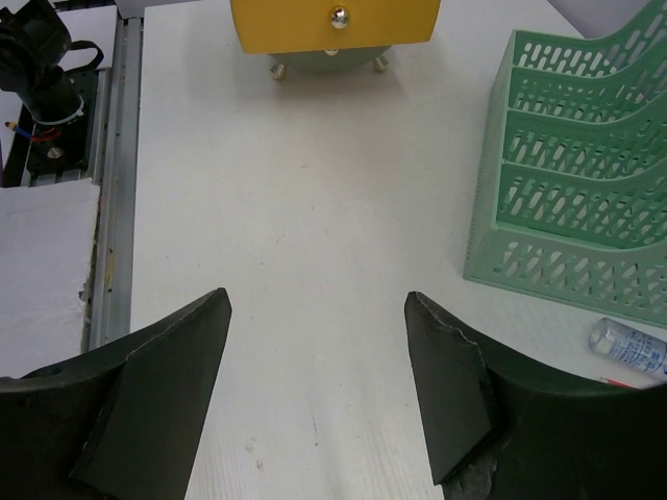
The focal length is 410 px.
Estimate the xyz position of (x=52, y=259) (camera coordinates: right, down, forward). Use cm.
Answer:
(-30.0, 0.4, 43.0)

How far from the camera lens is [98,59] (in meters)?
0.63

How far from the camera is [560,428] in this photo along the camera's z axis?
0.05 m

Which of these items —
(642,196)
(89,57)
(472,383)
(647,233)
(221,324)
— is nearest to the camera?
(472,383)

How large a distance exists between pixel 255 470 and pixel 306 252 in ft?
0.69

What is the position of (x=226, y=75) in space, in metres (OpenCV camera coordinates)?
(-0.160, -0.270, 0.605)

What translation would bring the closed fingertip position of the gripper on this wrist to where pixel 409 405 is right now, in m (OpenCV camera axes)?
(0.071, 0.112, 0.200)

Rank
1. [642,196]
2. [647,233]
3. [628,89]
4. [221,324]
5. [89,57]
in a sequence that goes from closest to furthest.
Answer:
[221,324] → [642,196] → [647,233] → [628,89] → [89,57]

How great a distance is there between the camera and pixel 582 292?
379 mm

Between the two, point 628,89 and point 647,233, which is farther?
point 628,89

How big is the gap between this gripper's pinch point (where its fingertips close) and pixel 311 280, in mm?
268

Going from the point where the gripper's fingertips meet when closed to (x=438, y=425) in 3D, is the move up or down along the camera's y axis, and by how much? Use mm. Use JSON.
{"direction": "down", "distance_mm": 29}

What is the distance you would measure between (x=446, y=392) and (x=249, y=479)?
0.28 m

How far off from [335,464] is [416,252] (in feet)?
0.72

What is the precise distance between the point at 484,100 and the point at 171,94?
0.45 meters

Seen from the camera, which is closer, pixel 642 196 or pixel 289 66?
pixel 642 196

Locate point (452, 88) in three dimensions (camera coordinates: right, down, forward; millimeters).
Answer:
(171, -242, 584)

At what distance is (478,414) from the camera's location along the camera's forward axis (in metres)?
0.08

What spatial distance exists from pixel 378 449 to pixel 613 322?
0.24 meters

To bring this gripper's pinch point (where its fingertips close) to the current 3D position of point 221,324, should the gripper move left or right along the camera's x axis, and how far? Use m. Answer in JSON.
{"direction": "left", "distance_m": 0.033}

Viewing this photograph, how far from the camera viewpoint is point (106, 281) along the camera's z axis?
16.85 inches

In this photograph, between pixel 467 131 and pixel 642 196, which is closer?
pixel 642 196

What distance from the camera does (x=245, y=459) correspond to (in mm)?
328

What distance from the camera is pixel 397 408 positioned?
0.35 m

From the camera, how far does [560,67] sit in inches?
20.87

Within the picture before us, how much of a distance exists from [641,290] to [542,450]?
377 mm

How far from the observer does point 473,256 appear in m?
0.38
